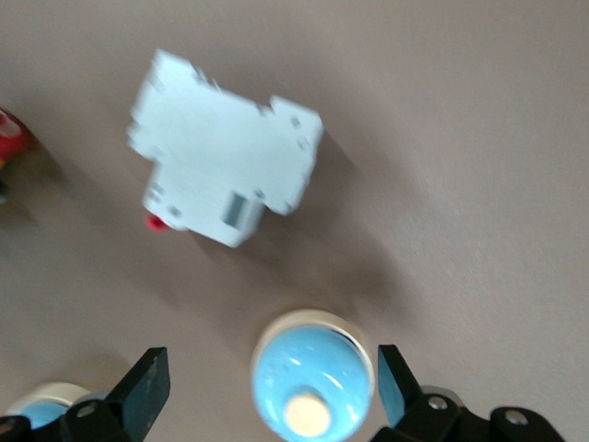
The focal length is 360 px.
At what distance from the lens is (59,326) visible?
0.211 metres

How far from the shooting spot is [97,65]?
0.186 m

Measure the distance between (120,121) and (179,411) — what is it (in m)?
0.169

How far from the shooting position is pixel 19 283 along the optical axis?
8.25 inches

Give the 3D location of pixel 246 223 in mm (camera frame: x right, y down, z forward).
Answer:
(-22, 0, 157)

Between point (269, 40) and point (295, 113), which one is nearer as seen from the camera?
point (295, 113)

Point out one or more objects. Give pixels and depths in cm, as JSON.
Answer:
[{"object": "bell", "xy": [313, 374], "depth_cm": 16.3}]

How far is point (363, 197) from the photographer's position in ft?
0.591

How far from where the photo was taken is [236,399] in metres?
0.205

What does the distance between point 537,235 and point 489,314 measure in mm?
46

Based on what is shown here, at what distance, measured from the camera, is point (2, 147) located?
178 mm

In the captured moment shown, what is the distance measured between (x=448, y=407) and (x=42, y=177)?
0.224 meters

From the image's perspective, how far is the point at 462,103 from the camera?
169 mm

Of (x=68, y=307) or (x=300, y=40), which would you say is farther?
(x=68, y=307)

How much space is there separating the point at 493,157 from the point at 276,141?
0.348 feet

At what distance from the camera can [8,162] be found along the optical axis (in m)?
0.199

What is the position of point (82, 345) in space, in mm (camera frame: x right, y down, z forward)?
(-128, 74, 211)
